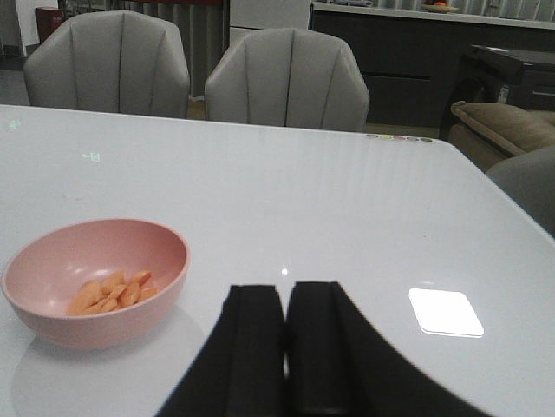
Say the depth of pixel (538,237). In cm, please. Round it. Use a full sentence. The distance between the lens and pixel (538,237) is 56 cm.
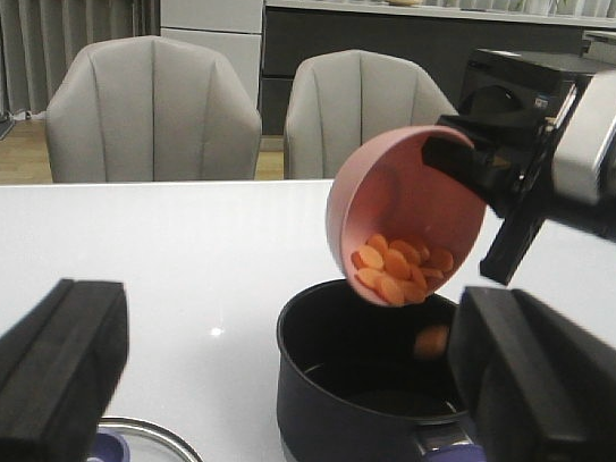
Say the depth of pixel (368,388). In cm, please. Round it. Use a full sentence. The distance between the lens and pixel (368,388) is 51 cm.
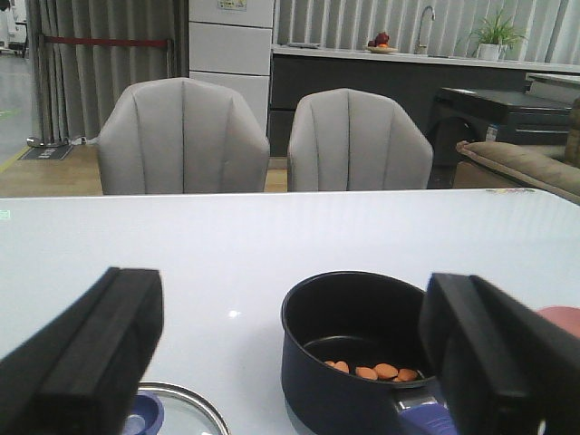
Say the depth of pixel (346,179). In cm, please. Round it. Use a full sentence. The distance between the lens and pixel (346,179) is 150 cm.
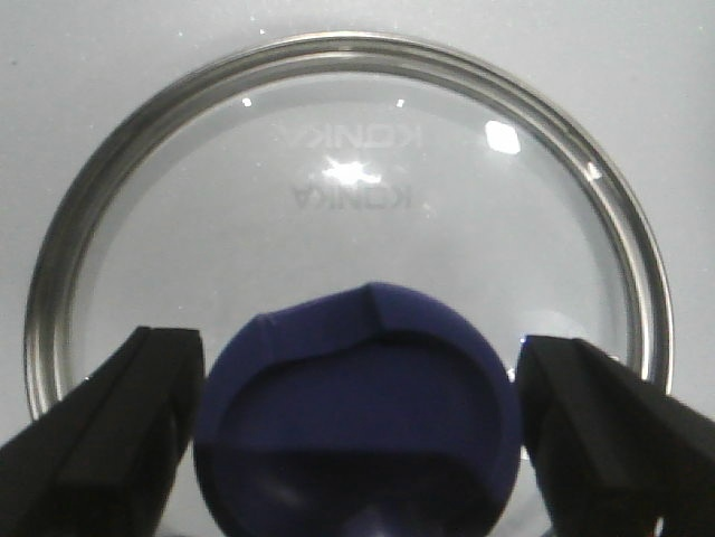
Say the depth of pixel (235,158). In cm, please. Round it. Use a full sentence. The distance between the lens and pixel (235,158) is 16 cm.
